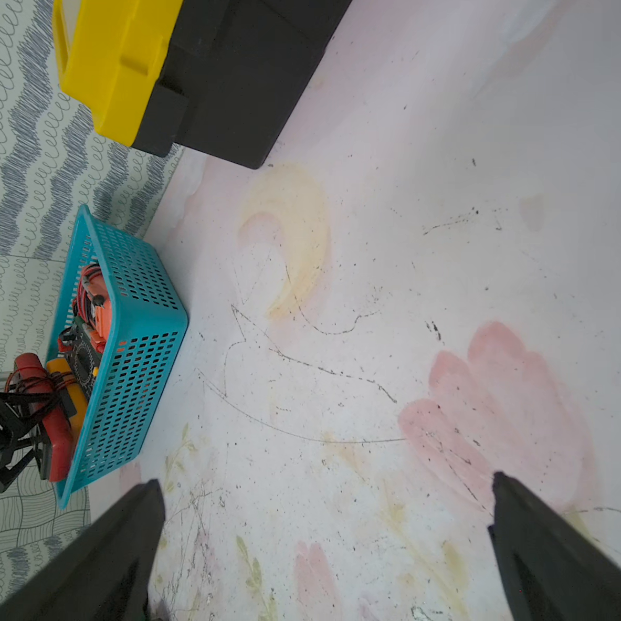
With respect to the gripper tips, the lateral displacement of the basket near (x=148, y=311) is 21.2cm left.
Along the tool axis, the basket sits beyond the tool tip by 31.5cm.
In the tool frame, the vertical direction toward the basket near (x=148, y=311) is down.
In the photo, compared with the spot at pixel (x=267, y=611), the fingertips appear higher.
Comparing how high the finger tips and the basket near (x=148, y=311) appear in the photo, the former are lower.
